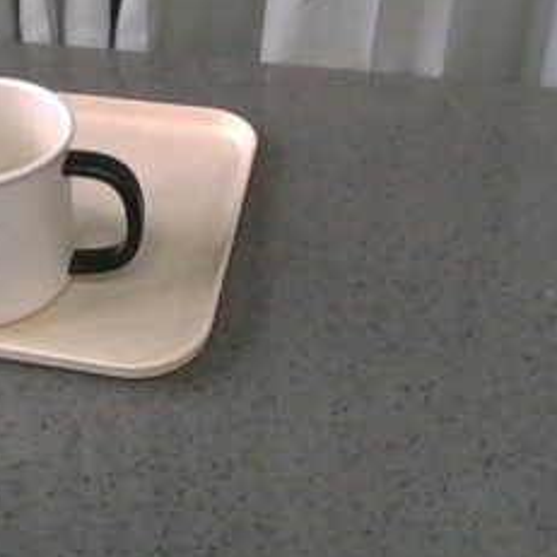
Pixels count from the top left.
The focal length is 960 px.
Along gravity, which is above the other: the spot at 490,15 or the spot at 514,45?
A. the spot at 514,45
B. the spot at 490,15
B
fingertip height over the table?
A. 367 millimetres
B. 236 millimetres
B
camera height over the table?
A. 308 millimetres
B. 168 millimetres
A
